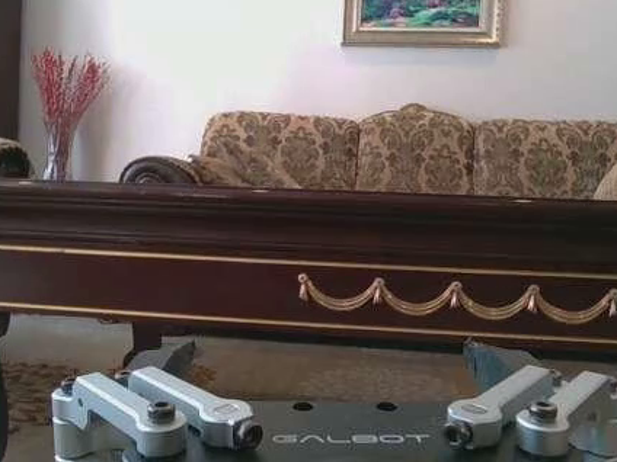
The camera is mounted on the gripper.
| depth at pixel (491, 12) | 112 inches |
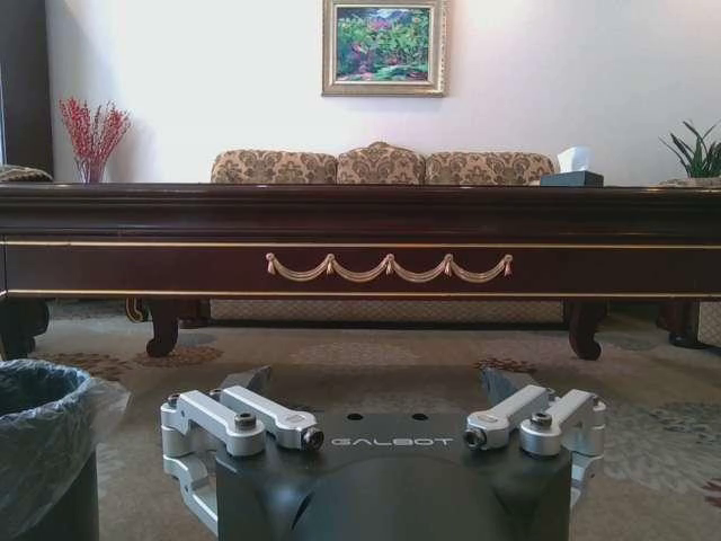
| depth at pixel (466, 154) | 103 inches |
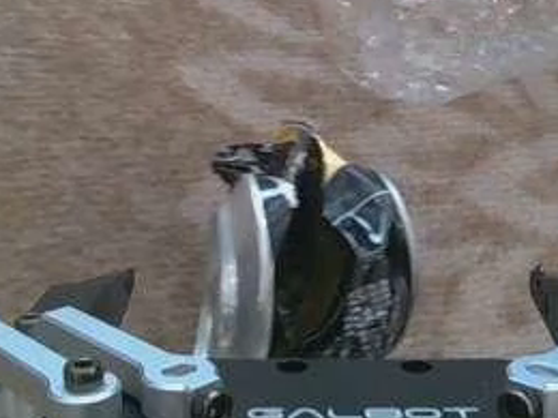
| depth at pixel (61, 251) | 10 inches |
